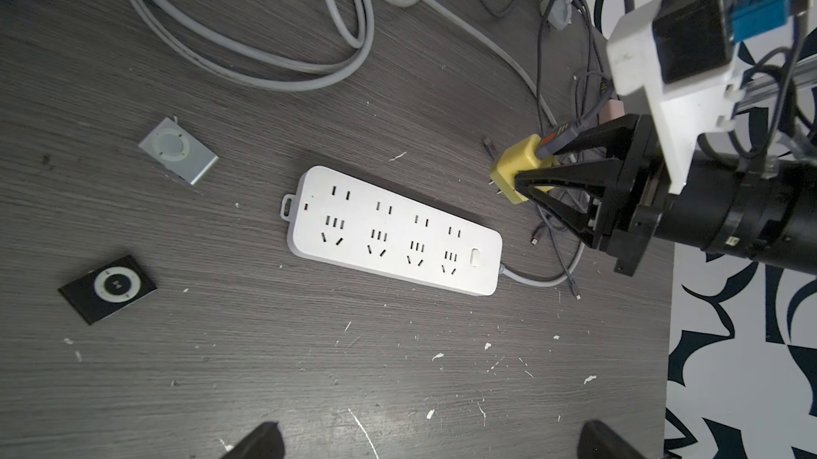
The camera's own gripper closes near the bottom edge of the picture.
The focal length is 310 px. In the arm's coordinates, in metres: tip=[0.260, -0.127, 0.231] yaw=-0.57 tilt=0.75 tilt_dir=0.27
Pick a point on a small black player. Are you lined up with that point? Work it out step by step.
Small black player: pixel (107, 288)
Where the gripper would land if lowered straight down: (298, 340)
Error right in the image: about -0.122 m
Error up in the image: about 0.044 m
Image right, in the arm's axes = (cos(yaw), sin(yaw)) = (cos(-0.57), sin(-0.57)) = (0.842, -0.540)
Image up, in the arm's axes = (-sin(yaw), cos(yaw)) = (0.540, 0.842)
Move = error right * image right + error up * image up = -0.122 * (0.842, -0.540) + 0.044 * (0.540, 0.842) = (-0.079, 0.103) m
Target = tip + move = (0.260, -0.127) + (-0.079, 0.103) = (0.181, -0.024) m
Distance to move = sqrt((-0.079)^2 + 0.103^2) = 0.130 m
Lined up (within 0.02 m)? 0.130 >= 0.02, so no
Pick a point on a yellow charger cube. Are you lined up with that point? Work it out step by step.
Yellow charger cube: pixel (517, 168)
Where the gripper would land if lowered straight down: (298, 340)
Error right in the image: about 0.140 m
Error up in the image: about 0.134 m
Image right, in the arm's axes = (cos(yaw), sin(yaw)) = (cos(-0.57), sin(-0.57)) = (0.842, -0.540)
Image up, in the arm's axes = (-sin(yaw), cos(yaw)) = (0.540, 0.842)
Move = error right * image right + error up * image up = 0.140 * (0.842, -0.540) + 0.134 * (0.540, 0.842) = (0.190, 0.037) m
Target = tip + move = (0.260, -0.127) + (0.190, 0.037) = (0.450, -0.090) m
Distance to move = sqrt(0.190^2 + 0.037^2) = 0.194 m
Lined up (within 0.02 m)? 0.194 >= 0.02, so no
